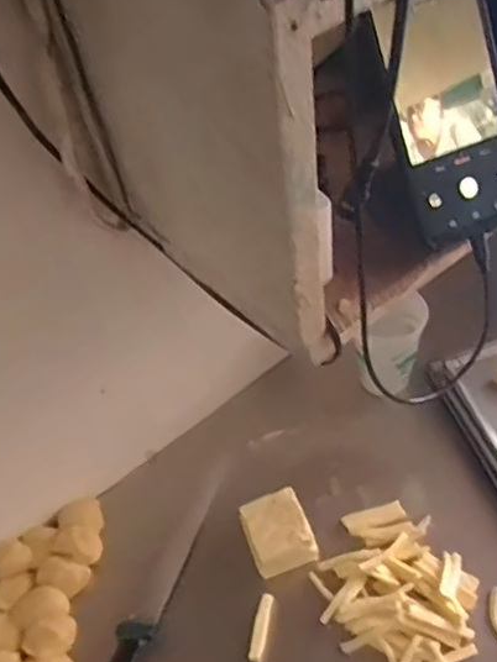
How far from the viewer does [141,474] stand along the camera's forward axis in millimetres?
764

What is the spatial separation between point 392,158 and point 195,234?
131mm

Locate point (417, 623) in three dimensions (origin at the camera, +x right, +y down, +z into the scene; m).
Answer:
(0.145, 0.252, 0.587)

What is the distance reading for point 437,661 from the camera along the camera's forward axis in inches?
22.59

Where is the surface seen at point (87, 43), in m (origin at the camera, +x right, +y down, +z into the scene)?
(-0.095, -0.169, 0.430)

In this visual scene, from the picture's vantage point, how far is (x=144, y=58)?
14.99 inches

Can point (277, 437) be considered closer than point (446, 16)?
No

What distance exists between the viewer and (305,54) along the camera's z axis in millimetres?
292

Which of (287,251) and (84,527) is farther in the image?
(84,527)

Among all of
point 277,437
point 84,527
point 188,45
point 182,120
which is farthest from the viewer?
point 277,437

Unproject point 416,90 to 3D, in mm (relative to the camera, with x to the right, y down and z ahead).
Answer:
(100, -143, 422)

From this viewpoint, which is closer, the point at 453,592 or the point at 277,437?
the point at 453,592

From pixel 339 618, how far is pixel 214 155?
425 mm

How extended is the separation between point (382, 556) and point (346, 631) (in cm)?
7.6

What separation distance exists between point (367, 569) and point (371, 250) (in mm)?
325

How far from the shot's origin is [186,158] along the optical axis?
0.405 meters

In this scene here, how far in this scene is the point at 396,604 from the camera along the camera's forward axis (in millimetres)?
598

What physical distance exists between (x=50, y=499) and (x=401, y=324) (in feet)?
1.364

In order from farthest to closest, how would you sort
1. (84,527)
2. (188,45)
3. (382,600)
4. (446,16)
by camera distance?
(84,527) → (382,600) → (446,16) → (188,45)

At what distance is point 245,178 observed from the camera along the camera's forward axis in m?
0.358

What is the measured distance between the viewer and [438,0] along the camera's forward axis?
1.372 feet

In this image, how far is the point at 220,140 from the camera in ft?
1.178

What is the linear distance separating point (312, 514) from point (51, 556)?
0.832ft
